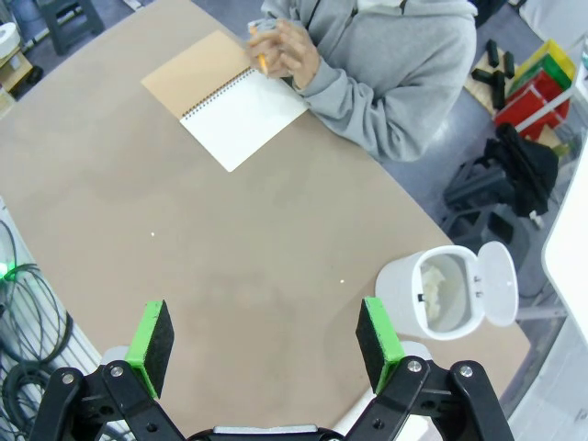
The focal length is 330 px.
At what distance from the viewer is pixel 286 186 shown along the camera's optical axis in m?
0.57

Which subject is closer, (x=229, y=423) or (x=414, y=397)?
(x=414, y=397)

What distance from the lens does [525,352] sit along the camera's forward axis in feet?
1.90

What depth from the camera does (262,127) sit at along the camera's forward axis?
592 millimetres

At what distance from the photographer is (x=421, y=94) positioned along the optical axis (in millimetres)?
514

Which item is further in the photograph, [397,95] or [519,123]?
[519,123]

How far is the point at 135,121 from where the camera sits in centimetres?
55.9

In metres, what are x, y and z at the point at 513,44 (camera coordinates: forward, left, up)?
(2.169, -1.928, 1.613)

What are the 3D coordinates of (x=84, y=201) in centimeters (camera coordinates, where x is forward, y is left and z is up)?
(51.2, 37.3, 4.6)

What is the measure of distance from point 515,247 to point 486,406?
1.43 metres

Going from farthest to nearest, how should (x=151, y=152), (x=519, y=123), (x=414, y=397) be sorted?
(x=519, y=123), (x=151, y=152), (x=414, y=397)

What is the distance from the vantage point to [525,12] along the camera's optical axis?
228.0 cm

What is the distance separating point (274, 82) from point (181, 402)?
0.61 metres

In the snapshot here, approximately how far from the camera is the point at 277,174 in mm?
575

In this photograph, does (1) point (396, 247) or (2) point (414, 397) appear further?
(1) point (396, 247)

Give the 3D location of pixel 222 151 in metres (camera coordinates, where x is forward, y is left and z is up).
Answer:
(0.570, 0.127, 0.134)

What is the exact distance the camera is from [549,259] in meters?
0.63

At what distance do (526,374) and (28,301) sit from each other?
233.5 centimetres

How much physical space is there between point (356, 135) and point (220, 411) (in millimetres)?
528

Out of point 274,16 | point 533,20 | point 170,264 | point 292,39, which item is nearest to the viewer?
point 292,39

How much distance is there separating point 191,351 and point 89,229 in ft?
0.90

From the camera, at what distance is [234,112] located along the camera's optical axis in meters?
0.59

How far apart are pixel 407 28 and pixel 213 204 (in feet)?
1.45
